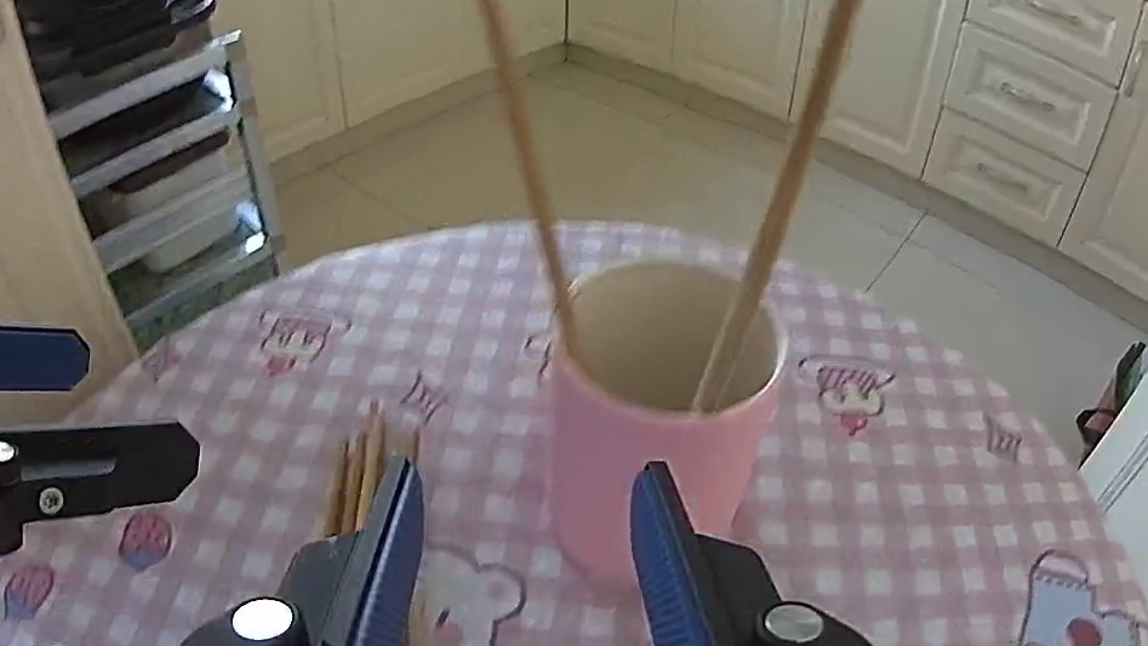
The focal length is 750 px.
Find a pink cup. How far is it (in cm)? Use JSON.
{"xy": [649, 318], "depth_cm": 27.2}
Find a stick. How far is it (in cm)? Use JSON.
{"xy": [743, 318], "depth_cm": 18.5}
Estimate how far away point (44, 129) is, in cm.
36.4
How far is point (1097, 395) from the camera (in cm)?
120.8
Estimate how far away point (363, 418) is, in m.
0.35
